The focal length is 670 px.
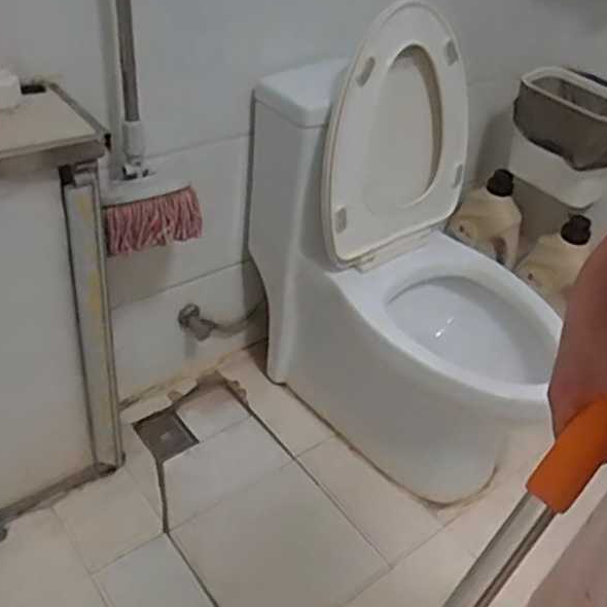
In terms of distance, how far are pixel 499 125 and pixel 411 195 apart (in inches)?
17.69

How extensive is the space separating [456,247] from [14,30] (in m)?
0.830

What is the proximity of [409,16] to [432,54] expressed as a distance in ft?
0.289

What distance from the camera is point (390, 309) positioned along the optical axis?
1.238 m

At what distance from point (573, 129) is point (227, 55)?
70.6cm

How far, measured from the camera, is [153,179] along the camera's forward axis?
1109mm

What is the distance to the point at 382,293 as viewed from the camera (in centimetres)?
122.3

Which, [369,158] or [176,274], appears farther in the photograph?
[176,274]

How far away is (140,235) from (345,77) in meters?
0.431

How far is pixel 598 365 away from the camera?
1.492 feet

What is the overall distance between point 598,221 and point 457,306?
1.285 ft

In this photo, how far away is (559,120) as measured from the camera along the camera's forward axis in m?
1.355

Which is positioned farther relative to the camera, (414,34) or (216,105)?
(216,105)

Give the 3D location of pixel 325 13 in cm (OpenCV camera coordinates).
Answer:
(4.1, -53.5, 124.2)

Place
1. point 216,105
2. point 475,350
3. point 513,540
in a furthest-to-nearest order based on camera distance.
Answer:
point 475,350 → point 216,105 → point 513,540

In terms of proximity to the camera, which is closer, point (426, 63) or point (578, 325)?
point (578, 325)

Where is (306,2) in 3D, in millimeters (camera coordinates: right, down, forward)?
(5, -536, 1199)

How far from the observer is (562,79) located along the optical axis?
4.422 ft

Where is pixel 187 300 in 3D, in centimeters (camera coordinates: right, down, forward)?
(-21.0, -0.5, 122.0)

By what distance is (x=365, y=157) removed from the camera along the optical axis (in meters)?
1.086

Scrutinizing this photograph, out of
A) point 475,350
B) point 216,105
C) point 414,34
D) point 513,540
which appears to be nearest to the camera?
point 513,540

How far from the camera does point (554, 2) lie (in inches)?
50.27

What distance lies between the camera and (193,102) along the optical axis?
1.098m
